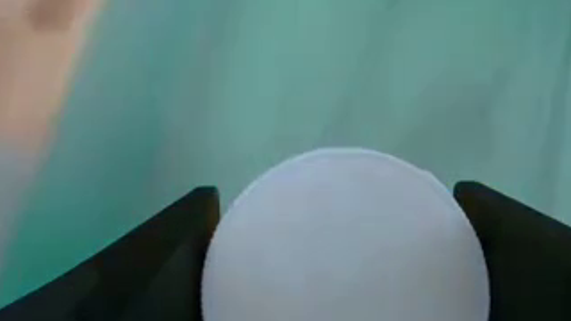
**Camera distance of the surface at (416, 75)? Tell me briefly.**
It's roughly 8.7 in from the lens.

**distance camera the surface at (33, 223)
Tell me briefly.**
Roughly 8.8 in from the viewpoint.

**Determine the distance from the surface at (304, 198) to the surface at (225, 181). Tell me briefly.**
Around 5.2 in.

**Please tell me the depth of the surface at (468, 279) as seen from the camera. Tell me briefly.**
The camera is 3.5 in from the surface at (468, 279).

